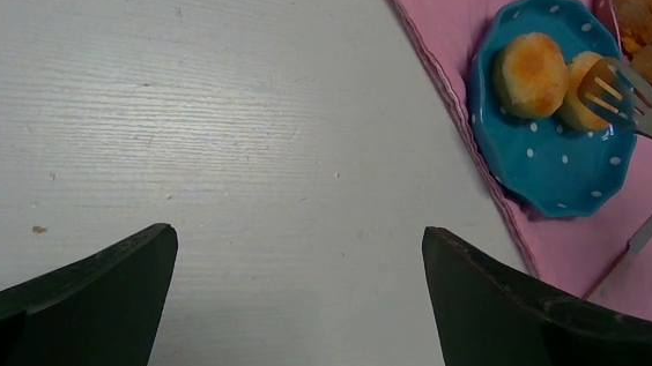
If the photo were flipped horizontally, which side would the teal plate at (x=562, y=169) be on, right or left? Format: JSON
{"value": "left"}
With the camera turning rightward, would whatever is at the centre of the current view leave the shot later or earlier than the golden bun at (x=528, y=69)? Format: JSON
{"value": "earlier"}
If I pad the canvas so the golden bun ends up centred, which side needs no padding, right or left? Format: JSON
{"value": "left"}
